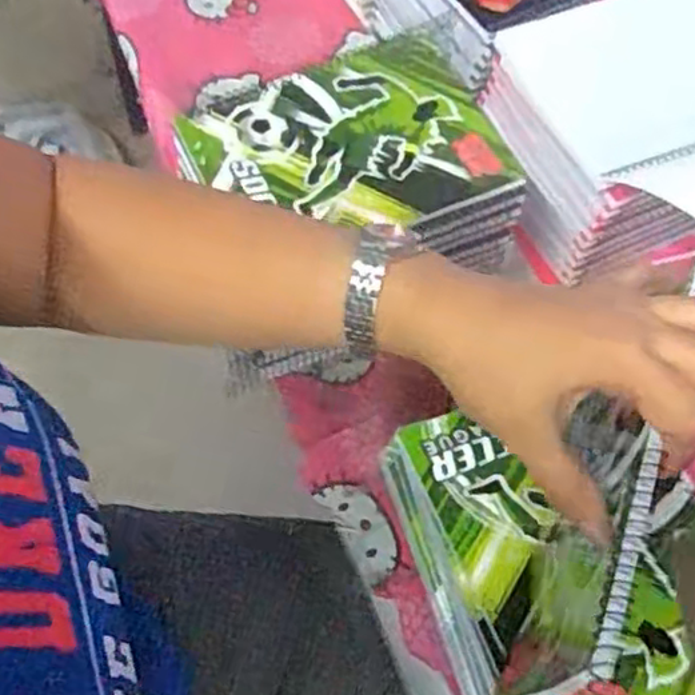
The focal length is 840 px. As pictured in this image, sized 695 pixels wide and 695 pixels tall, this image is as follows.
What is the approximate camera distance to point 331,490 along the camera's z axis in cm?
58.8

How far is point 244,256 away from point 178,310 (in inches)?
1.75

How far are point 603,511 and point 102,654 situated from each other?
8.29 inches

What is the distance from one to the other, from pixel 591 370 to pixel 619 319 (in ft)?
0.107

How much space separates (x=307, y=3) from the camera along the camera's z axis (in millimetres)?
834

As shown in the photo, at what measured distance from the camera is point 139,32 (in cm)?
80.8

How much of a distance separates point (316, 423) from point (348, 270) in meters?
0.256

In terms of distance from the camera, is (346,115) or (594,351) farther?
(346,115)

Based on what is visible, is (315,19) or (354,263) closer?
(354,263)

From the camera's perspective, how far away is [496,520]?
18.96 inches

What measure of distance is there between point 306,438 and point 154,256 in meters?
0.250

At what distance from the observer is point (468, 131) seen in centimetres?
59.9

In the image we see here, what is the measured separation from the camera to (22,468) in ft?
1.035

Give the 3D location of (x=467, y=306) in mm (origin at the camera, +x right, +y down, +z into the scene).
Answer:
(51, -17, 367)

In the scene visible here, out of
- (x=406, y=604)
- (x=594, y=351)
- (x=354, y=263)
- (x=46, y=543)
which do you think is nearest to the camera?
(x=46, y=543)

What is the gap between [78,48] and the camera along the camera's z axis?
145.0 cm

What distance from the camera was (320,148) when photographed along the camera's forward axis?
23.05 inches

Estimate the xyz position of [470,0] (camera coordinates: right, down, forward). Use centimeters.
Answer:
(9.3, -26.5, 67.9)

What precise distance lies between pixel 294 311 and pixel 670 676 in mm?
280

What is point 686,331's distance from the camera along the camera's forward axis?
1.187 feet

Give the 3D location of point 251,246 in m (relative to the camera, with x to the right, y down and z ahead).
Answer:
(-0.046, -0.046, 0.396)

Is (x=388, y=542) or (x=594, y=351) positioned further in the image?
(x=388, y=542)

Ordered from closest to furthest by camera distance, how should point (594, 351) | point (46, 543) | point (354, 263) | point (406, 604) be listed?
point (46, 543) → point (594, 351) → point (354, 263) → point (406, 604)
